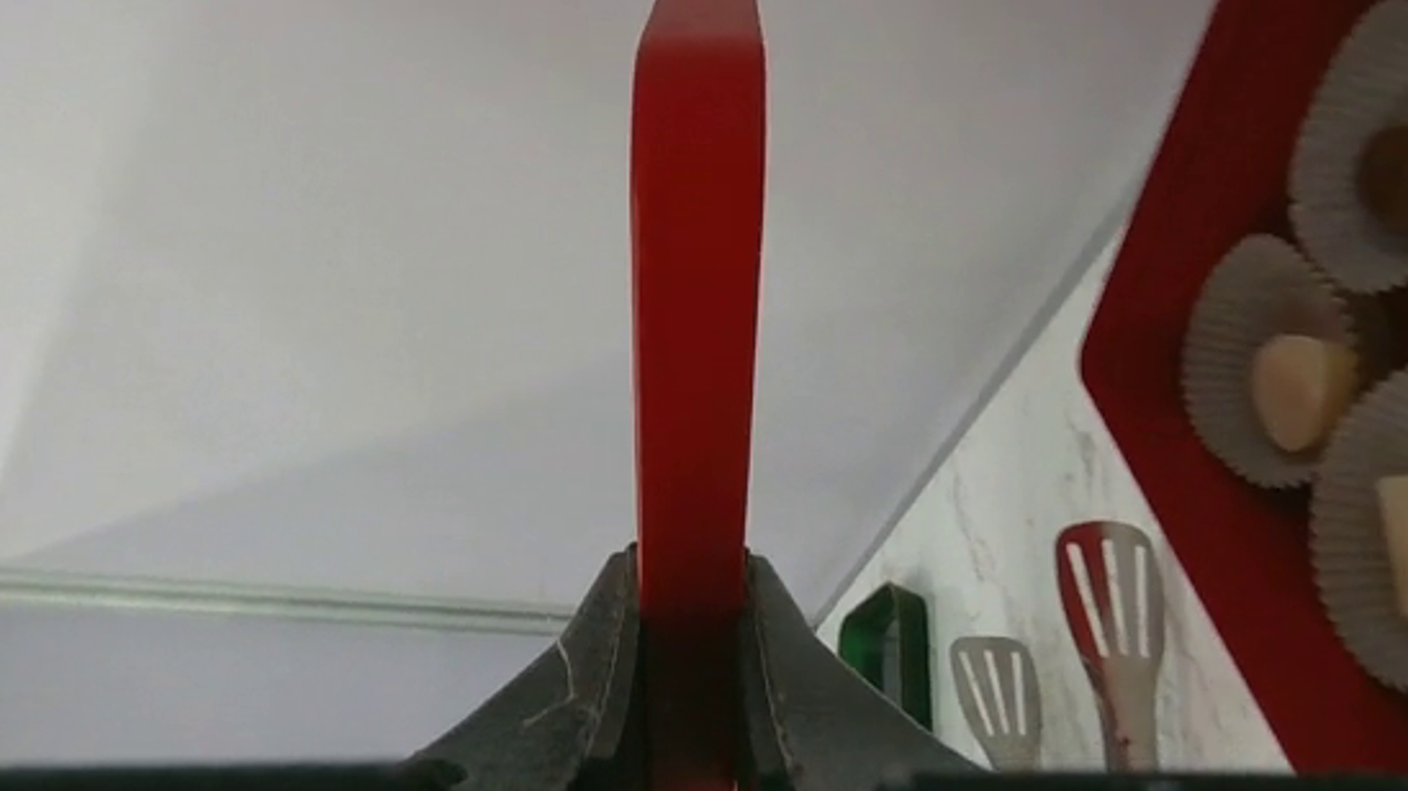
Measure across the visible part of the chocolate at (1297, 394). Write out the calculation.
Real size ≈ 3.5 cm
Edge pixels: (1282, 451), (1313, 337)
Size in the image = √((1313 − 1282)² + (451 − 337)²) = 118 px
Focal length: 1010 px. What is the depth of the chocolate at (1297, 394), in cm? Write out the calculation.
Distance = focal length × real size ÷ size in the image = 1010 × 3.5 ÷ 118 = 30.0 cm
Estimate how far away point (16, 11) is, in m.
0.41
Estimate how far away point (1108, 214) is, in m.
0.47
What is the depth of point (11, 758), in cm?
99.2
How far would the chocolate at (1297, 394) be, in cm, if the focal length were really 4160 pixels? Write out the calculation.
Distance = focal length × real size ÷ size in the image = 4160 × 3.5 ÷ 118 = 123.4 cm
